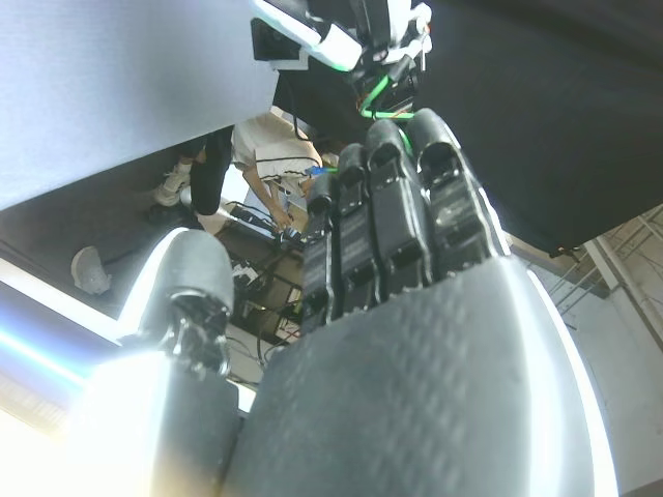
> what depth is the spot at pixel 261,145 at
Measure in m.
0.976 m
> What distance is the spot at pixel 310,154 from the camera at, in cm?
95.9 cm
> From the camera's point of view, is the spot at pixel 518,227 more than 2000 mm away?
no
